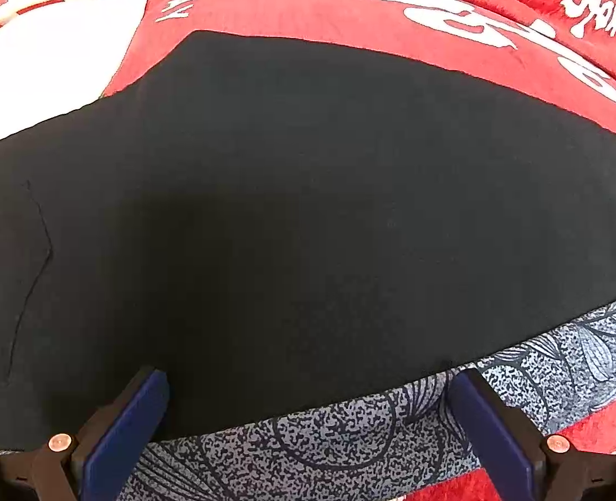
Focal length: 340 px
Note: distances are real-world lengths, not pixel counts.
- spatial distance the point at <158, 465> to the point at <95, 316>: 5.7 cm
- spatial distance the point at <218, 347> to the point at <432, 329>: 7.3 cm
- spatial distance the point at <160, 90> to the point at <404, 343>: 15.9 cm
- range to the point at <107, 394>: 9.6 cm
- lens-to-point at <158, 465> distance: 8.9 cm
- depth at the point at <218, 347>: 10.5 cm
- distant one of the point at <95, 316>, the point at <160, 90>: the point at <160, 90>
